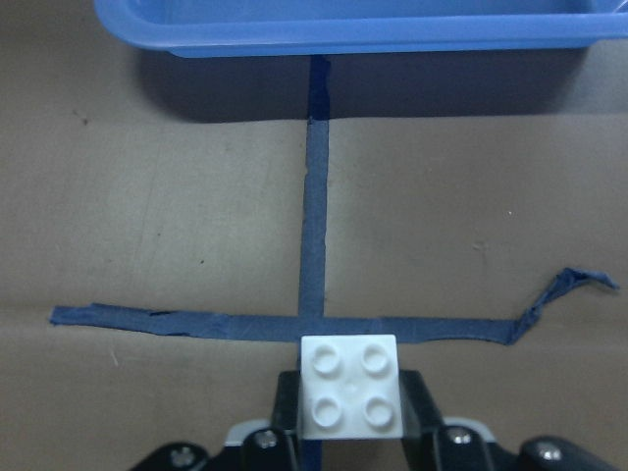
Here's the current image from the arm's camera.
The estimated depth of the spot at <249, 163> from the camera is 0.205 m.
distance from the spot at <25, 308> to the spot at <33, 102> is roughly 0.105 m
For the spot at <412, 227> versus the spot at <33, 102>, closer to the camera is the spot at <412, 227>.
